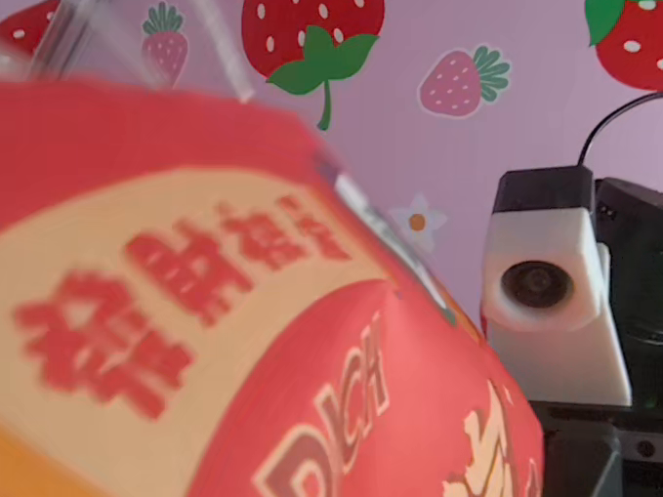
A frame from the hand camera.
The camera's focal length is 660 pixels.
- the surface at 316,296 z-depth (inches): 3.4
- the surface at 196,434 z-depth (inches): 2.4
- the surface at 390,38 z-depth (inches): 28.0
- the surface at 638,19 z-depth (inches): 25.2
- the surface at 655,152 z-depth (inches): 25.4
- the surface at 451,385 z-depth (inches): 5.0
